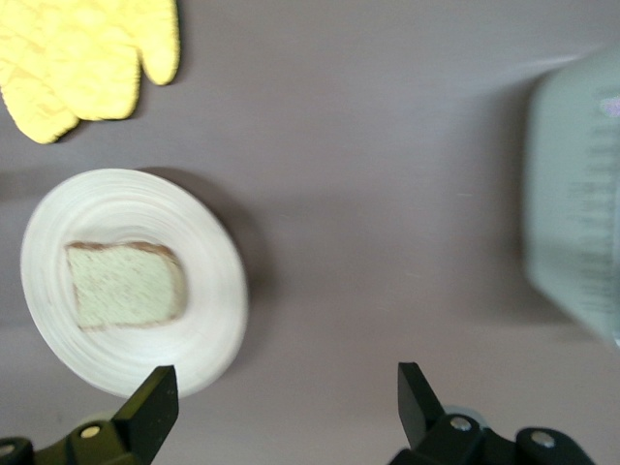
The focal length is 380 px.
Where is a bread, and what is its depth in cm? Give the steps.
Location: (130, 283)
Endpoints: (74, 286), (185, 281)
Size in the image = sqrt((185 - 74)^2 + (286 - 281)^2) = 111 px
Physical size ≈ 14.4 cm
Distance = focal length * physical size / size in the image = 380 * 14.4 / 111 = 49.3 cm
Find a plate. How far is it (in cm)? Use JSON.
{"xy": [102, 205], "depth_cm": 44.6}
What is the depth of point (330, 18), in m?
0.401
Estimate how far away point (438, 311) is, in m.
0.448
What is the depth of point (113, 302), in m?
0.471
